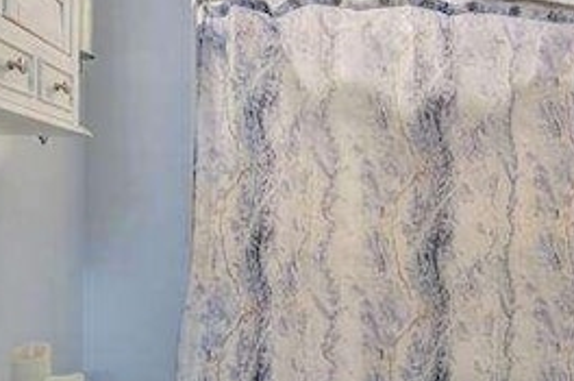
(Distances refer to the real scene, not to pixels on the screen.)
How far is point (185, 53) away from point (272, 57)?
0.94 ft

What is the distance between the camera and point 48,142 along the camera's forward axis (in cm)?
177

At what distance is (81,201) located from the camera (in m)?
1.97

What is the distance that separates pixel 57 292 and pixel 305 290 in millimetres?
696

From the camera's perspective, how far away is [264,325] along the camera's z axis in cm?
186

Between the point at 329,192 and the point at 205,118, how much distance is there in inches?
17.0

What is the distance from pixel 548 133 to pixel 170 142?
1203mm

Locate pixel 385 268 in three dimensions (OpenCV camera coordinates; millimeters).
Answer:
(314, 244, 1808)

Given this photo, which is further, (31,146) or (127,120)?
(127,120)

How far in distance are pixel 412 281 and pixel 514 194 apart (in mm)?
429

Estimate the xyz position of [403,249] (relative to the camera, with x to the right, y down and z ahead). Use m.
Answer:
(0.37, 0.18, 1.80)

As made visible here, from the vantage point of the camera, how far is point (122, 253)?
77.6 inches

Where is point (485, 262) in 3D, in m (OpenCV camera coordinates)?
(0.64, 0.23, 1.80)

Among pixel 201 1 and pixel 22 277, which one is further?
pixel 201 1

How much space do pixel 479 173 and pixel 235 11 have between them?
900 mm

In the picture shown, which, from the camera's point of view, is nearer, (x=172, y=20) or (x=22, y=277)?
(x=22, y=277)

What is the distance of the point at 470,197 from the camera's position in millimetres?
1802

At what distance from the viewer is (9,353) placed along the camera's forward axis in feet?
5.13

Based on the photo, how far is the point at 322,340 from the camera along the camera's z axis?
1.84 meters

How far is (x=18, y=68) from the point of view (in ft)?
3.92

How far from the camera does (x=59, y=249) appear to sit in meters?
1.82
